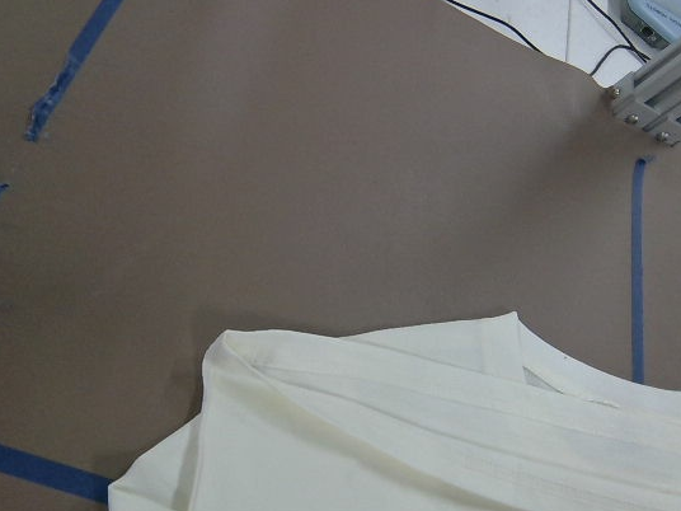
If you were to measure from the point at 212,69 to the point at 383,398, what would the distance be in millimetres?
219

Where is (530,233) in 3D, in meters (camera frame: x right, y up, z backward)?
(0.130, 0.015, -0.411)

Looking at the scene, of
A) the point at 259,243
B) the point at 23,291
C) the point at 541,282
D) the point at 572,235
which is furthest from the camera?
the point at 572,235

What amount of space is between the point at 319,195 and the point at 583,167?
0.227 metres

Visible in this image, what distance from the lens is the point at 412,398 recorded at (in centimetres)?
32.5

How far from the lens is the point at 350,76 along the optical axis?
40.0 centimetres

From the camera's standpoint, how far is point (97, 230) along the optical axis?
0.292 meters

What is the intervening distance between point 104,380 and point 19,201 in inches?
3.85

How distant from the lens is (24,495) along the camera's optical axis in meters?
0.238

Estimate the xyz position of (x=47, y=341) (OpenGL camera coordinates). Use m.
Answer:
(-0.133, -0.039, -0.264)

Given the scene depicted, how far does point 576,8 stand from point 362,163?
1.705 ft

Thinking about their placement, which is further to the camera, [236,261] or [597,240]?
[597,240]

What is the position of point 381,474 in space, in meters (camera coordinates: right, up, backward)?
(0.021, -0.112, -0.302)

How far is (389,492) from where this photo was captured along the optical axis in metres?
0.299

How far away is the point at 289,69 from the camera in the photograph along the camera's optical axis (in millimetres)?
382

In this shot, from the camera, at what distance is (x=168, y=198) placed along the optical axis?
12.36 inches

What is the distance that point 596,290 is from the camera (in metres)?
0.415

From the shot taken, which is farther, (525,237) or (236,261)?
(525,237)

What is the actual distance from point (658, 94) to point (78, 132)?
0.425 meters

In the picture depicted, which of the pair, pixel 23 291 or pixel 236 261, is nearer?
pixel 23 291

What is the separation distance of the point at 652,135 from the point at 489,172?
7.16 inches

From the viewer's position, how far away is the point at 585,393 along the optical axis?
14.80 inches

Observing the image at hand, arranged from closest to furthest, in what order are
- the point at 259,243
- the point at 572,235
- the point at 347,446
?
1. the point at 347,446
2. the point at 259,243
3. the point at 572,235
